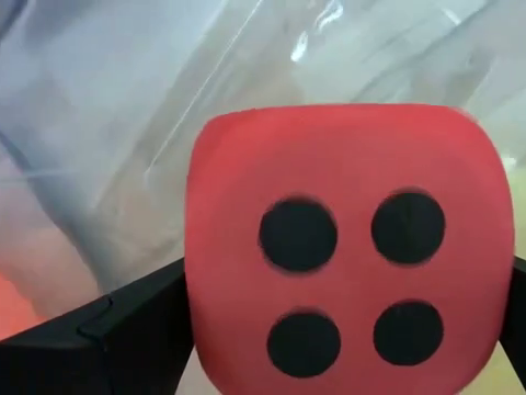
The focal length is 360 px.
Q: How far away is the red dice from the hand's fingertips?
A: 34 mm
